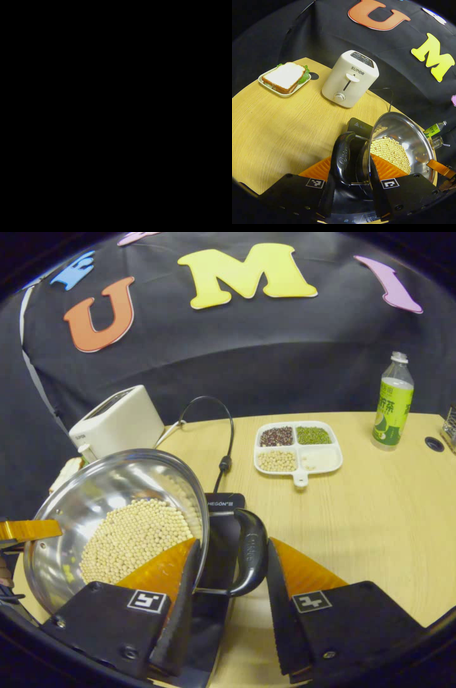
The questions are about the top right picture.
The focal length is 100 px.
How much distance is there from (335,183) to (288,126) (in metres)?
0.162

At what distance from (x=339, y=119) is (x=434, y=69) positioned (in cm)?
68.1

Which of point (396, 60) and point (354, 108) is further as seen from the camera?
point (396, 60)

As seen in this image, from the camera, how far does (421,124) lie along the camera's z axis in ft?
2.190

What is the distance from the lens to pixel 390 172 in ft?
0.254

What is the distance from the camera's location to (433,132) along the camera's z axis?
386 mm

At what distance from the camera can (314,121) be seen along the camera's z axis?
22.8 centimetres

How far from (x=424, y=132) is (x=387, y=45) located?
1.971 feet

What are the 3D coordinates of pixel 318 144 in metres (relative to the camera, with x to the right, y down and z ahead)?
(-0.055, 0.076, 0.196)

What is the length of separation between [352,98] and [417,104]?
603 millimetres

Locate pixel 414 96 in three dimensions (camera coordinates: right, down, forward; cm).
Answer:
(48.3, -12.9, 55.9)

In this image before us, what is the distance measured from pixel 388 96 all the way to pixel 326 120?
51.0cm

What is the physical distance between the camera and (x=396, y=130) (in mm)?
224

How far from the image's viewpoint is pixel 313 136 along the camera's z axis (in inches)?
7.94

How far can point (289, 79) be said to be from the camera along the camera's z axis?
0.736ft

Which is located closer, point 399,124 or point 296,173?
point 296,173

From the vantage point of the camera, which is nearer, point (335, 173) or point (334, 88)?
point (335, 173)

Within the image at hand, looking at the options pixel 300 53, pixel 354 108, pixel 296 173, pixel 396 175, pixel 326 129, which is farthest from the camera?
pixel 300 53

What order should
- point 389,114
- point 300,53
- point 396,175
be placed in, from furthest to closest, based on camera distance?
1. point 300,53
2. point 389,114
3. point 396,175

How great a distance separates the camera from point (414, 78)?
0.474 meters

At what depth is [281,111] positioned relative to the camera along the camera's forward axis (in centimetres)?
19.8

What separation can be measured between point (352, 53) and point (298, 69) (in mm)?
180

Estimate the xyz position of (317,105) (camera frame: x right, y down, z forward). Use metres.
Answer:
(-0.073, -0.021, 0.266)
